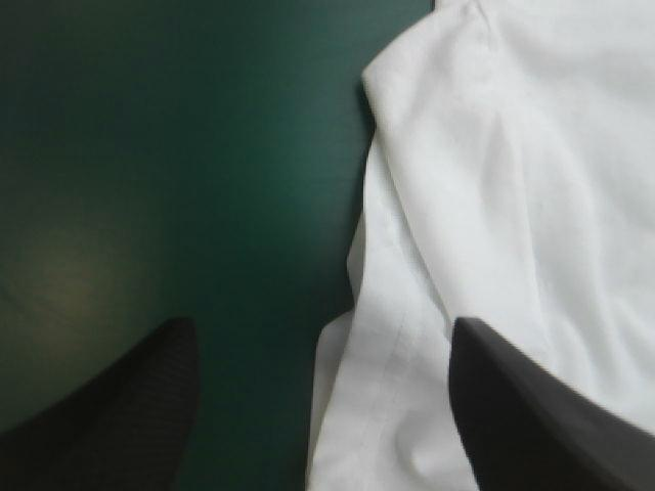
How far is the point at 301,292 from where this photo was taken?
214mm

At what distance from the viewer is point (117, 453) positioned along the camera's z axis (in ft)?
0.251

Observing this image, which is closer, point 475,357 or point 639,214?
point 475,357

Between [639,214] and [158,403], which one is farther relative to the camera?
[639,214]

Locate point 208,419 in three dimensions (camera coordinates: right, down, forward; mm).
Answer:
(-48, 83, 213)

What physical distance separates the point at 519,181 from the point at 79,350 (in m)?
0.195

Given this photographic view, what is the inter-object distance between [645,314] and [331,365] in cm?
13.1

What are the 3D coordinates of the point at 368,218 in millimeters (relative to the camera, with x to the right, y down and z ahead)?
(19, -1, 212)

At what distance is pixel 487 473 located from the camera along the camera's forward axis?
0.321 ft

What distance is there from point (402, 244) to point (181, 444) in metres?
0.127

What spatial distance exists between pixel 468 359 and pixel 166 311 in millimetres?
142

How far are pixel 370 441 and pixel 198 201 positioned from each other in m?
0.123

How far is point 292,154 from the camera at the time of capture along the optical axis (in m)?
0.218

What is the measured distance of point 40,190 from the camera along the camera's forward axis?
0.698 feet

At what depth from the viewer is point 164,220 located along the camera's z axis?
214mm

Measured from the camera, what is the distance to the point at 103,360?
21.0 cm

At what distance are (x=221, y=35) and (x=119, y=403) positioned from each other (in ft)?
0.589

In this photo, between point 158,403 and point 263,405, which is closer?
point 158,403

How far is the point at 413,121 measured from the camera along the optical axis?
214 millimetres

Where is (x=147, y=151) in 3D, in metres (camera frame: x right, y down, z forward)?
(-0.075, -0.029, 0.216)

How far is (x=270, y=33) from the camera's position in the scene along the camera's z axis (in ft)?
0.732
